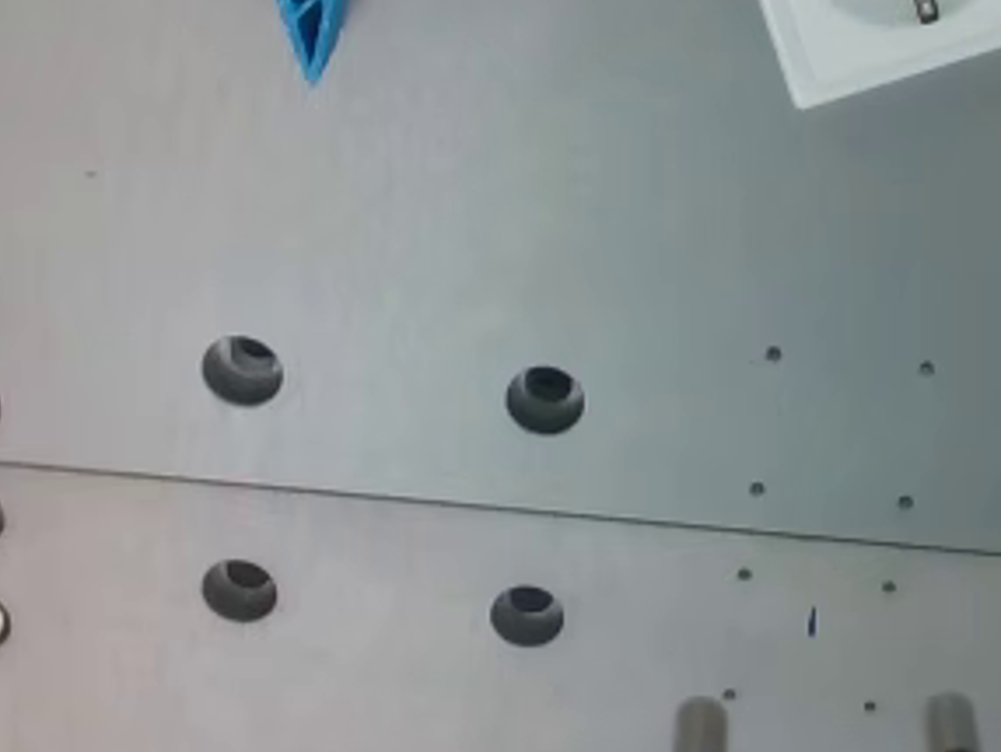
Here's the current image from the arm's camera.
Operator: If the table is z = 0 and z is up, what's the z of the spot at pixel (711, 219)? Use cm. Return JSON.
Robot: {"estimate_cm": 0.0}
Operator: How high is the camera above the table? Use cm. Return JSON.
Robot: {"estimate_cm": 44.6}
